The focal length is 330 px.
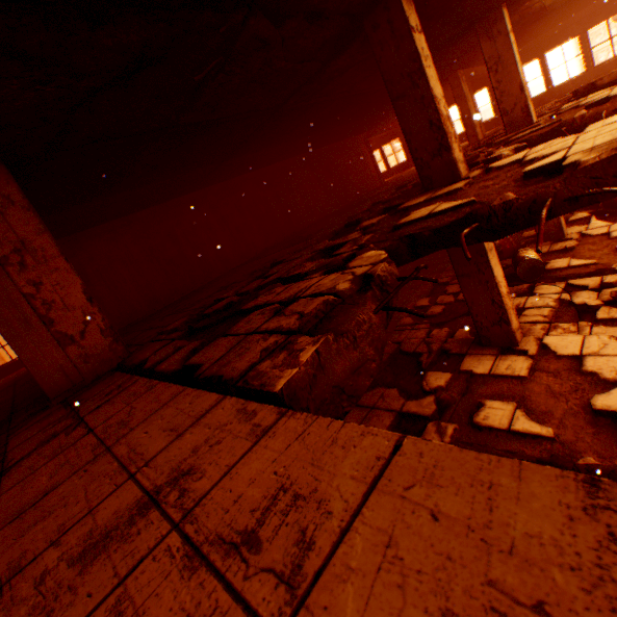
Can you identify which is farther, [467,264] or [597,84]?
[597,84]

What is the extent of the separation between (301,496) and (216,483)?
38 cm

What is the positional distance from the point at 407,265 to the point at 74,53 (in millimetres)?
11874

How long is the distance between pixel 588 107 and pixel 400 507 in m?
8.69

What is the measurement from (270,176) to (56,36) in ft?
34.2

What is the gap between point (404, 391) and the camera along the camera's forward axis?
6189 millimetres

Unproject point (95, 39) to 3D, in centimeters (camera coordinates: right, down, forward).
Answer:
(-176, -222, 266)

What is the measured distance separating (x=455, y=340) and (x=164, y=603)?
22.3 feet

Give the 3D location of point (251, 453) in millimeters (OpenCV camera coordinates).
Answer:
(-213, 533, 1238)

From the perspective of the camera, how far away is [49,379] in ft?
12.4

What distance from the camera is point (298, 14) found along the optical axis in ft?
12.5

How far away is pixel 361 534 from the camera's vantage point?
77 centimetres

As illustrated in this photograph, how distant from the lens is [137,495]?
4.34 feet

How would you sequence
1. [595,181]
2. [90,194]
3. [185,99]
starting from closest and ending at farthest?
1. [595,181]
2. [185,99]
3. [90,194]

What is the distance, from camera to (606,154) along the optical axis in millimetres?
2615

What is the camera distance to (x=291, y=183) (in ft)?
43.1

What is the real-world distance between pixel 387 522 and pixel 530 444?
439 cm

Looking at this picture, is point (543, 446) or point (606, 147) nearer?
point (606, 147)

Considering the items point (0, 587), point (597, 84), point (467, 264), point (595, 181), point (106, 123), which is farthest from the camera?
point (597, 84)

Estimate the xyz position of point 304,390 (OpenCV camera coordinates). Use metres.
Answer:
(-0.02, 0.42, 1.71)

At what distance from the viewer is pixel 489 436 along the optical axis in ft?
14.8

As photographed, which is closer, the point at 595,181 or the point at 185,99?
the point at 595,181

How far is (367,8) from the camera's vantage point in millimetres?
4508
